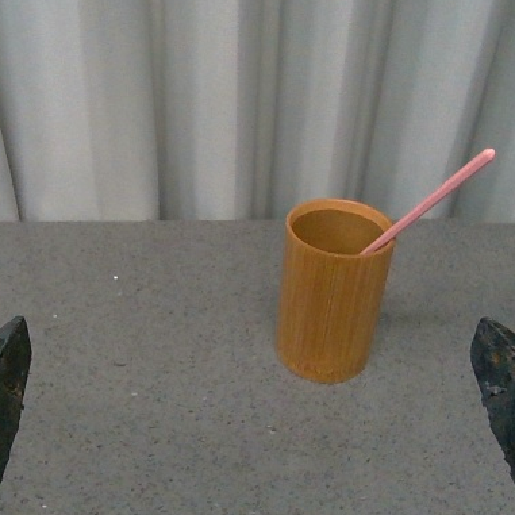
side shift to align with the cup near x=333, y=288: 8.9 cm right
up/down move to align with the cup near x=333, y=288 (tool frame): 17.2 cm down
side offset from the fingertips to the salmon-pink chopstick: 16.6 cm right
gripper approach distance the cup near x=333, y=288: 23.1 cm
